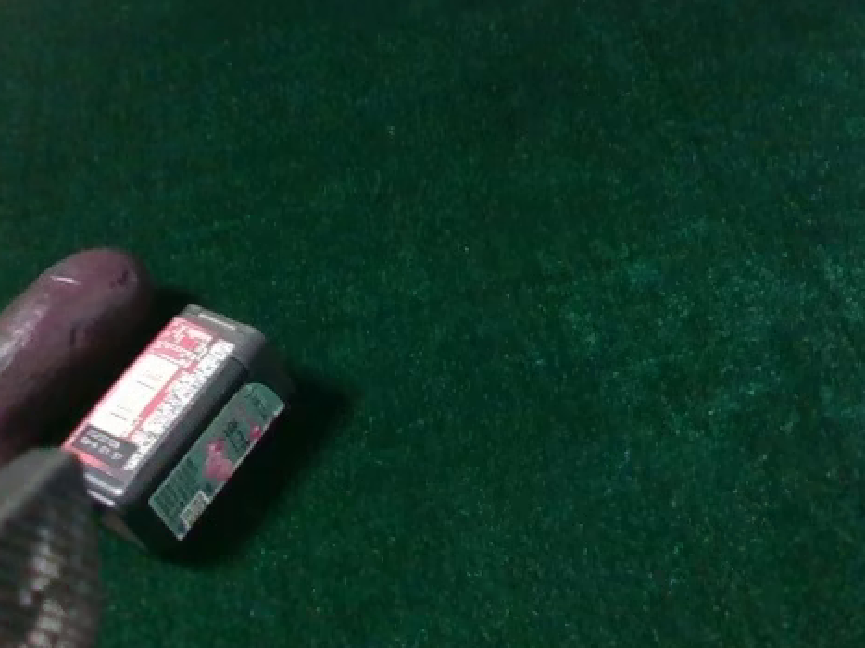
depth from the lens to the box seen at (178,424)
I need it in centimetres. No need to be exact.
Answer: It's about 40 centimetres away.
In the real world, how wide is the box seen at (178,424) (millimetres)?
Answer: 56 millimetres
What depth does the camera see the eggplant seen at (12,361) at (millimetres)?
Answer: I'd estimate 426 millimetres.
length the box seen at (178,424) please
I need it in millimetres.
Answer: That's around 81 millimetres.
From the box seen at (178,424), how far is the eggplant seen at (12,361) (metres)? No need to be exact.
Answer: About 0.08 metres.
